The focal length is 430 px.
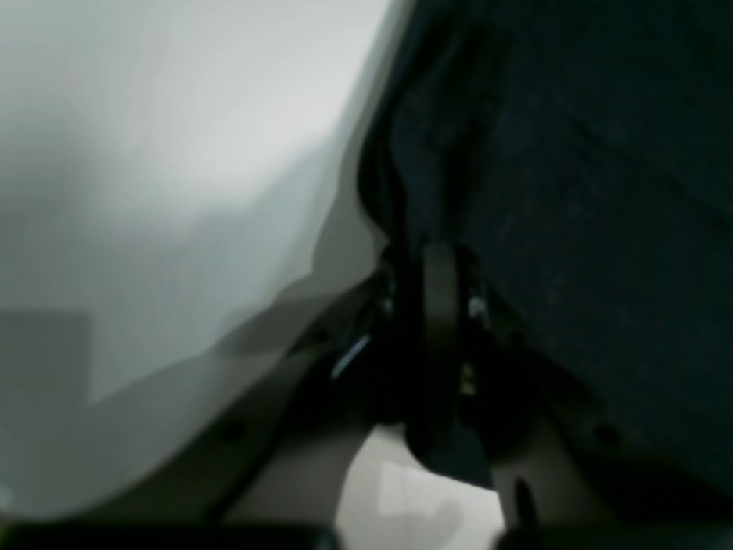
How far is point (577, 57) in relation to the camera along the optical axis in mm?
132

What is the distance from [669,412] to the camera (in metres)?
0.14

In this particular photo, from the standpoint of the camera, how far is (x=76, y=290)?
116 millimetres

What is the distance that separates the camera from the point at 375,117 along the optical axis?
4.85 inches

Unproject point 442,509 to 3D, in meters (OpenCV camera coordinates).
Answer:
(0.024, 0.073, 0.130)

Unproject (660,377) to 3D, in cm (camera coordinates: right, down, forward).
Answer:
(10.3, 3.6, 13.6)

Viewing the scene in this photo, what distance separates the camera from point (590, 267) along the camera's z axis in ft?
0.44

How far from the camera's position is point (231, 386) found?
0.12 metres

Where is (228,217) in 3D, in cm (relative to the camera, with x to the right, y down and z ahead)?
(-3.7, -1.5, 12.1)

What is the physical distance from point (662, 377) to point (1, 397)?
19.3 cm

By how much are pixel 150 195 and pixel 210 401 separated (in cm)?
5.7

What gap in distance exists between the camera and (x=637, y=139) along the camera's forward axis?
0.14m

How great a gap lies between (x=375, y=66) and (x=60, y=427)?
12.7 cm

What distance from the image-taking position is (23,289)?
115mm

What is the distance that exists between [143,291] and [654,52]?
0.18 meters

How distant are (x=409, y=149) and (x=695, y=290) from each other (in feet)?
0.38

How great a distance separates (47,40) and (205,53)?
0.04 m

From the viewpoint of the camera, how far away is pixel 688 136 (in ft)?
0.46
